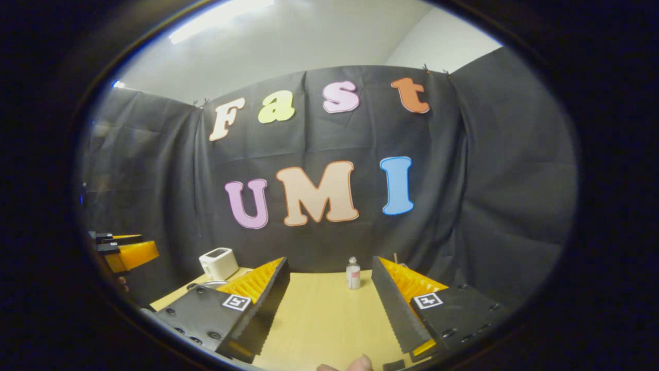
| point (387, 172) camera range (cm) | 75.5 |
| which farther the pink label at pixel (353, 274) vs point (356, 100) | point (356, 100) |
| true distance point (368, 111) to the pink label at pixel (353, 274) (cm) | 86.4 |
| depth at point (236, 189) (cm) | 80.9 |
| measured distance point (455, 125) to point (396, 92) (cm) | 40.9 |
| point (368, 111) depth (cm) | 76.0 |
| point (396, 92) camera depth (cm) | 74.6 |
